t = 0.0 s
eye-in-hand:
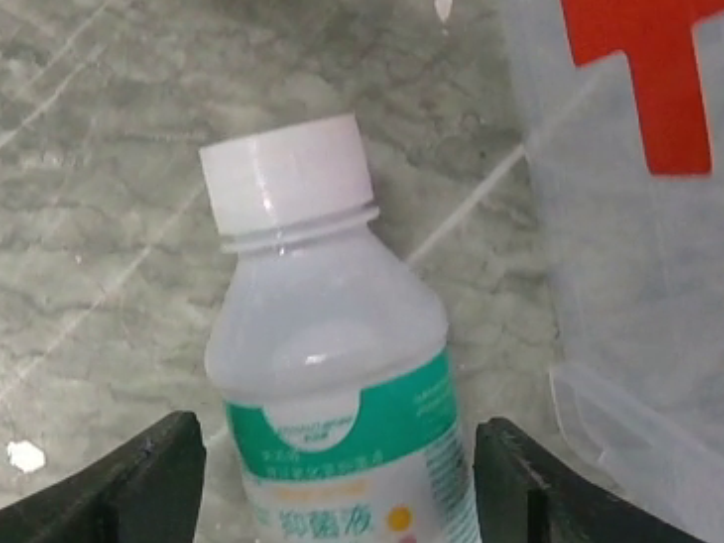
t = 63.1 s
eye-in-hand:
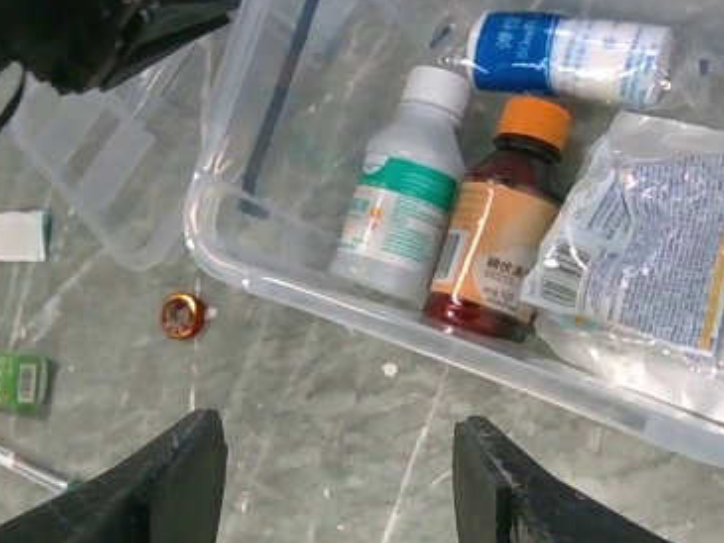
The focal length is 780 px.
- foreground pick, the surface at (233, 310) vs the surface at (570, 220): the surface at (570, 220)
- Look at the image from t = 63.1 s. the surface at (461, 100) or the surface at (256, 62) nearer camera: the surface at (256, 62)
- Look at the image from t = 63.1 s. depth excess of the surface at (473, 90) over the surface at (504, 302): 6.6cm
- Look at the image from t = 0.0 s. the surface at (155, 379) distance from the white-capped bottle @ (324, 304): 5.6cm
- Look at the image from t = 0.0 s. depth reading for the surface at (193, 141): 16.2cm
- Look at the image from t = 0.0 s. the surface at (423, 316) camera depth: 13.7cm
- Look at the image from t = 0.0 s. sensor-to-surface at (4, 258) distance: 16.1cm
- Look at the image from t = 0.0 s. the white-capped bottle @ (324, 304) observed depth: 13.2cm
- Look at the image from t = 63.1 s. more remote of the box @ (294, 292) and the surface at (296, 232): the surface at (296, 232)
